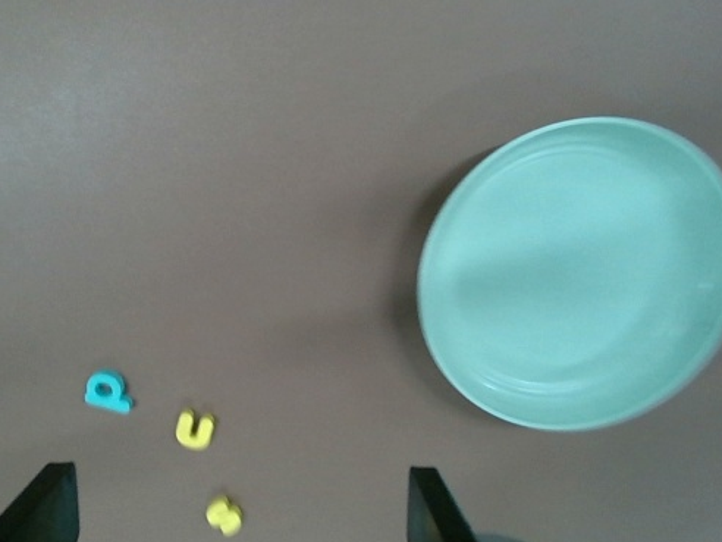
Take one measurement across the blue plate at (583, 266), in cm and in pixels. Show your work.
Real span ≈ 19.6 cm
Opposite edges: (583, 119), (583, 428)
Span in pixels = 428 − 119 = 309 px
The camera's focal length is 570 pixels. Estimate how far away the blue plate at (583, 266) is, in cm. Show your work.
Distance = focal length × real span ÷ span in pixels = 570 × 19.6 ÷ 309 = 36.2 cm
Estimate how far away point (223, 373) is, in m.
0.388
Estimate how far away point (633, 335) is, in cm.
37.2
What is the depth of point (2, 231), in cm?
36.5
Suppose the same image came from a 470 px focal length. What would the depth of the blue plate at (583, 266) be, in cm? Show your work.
Distance = focal length × real span ÷ span in pixels = 470 × 19.6 ÷ 309 = 29.8 cm
